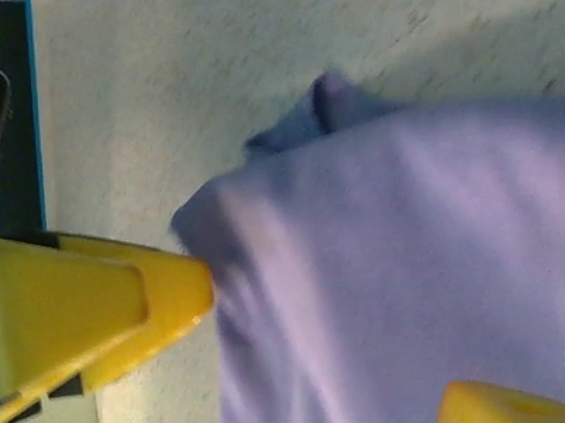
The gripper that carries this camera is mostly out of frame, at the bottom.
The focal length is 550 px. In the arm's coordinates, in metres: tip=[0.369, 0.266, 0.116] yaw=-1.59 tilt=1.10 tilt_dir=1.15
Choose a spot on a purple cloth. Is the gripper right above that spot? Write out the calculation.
Purple cloth: at (396, 253)
Spot straight below the gripper: (525, 324)
Gap right in the image: about -0.035 m
Gap up in the image: about 0.013 m
Image right, in the arm's axes = (cos(yaw), sin(yaw)) = (cos(-1.59), sin(-1.59)) = (-0.019, -1.000)
Image up, in the arm's axes = (-sin(yaw), cos(yaw)) = (1.000, -0.019)
Move = gap right * image right + gap up * image up = -0.035 * (-0.019, -1.000) + 0.013 * (1.000, -0.019) = (0.014, 0.035) m
New position = tip + move = (0.369, 0.266) + (0.014, 0.035) = (0.383, 0.301) m
Distance to move = sqrt(0.014^2 + 0.035^2) = 0.038 m
Lined up (within 0.02 m)? 0.038 >= 0.02, so no
